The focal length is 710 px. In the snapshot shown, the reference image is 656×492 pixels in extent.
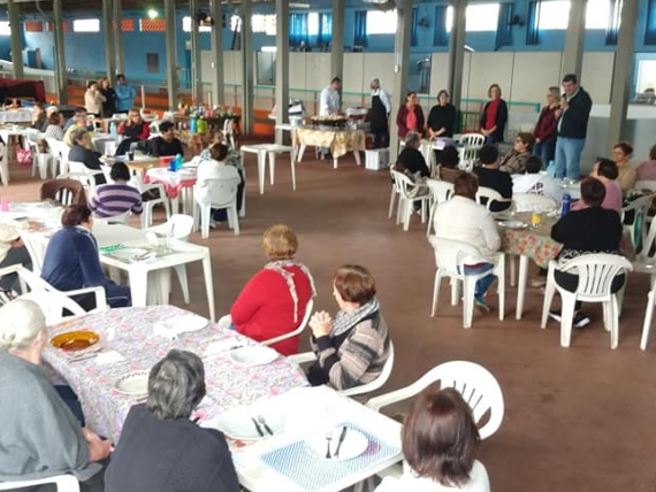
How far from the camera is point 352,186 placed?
1028 centimetres

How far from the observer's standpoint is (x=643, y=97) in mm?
14583

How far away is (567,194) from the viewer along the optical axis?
20.6 ft

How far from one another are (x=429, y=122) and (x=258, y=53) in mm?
11787

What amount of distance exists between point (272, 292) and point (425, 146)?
6974mm

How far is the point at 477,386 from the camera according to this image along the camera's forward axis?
2.89 metres

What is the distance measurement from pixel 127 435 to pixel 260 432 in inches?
19.9

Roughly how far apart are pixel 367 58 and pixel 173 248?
12.0m

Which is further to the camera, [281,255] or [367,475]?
[281,255]

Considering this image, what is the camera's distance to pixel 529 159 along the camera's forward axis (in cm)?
697

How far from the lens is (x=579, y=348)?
4862mm

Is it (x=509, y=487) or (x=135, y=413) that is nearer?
(x=135, y=413)

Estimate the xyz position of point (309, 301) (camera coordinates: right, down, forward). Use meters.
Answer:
(-0.10, 0.28, 3.58)

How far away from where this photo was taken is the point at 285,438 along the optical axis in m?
2.32

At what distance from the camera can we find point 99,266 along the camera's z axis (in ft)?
13.7

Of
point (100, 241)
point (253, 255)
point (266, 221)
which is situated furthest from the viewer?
point (266, 221)

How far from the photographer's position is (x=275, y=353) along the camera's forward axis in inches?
114

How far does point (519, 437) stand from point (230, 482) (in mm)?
2171

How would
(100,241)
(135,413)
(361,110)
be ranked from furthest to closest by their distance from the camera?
(361,110) > (100,241) > (135,413)

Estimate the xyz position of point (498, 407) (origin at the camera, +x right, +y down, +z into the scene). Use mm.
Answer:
(650, 615, 2755)

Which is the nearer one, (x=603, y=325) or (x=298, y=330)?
(x=298, y=330)

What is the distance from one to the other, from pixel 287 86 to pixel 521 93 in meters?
4.53

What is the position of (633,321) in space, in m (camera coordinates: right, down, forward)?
(2.28, 0.56, 5.40)
